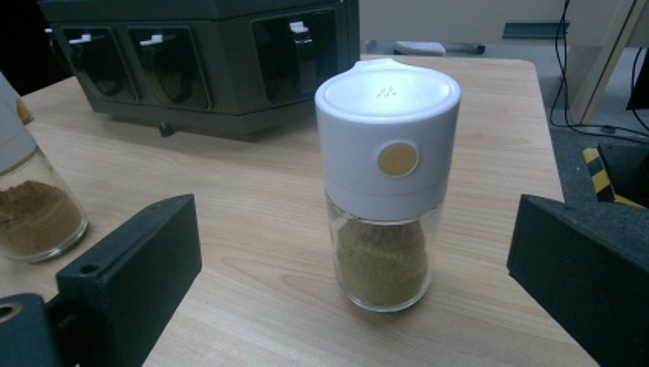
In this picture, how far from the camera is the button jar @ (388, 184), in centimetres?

The depth is 14.3 cm.

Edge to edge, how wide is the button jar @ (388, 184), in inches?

My estimate is 2.2 in.

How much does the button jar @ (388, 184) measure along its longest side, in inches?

It measures roughly 5.7 in.

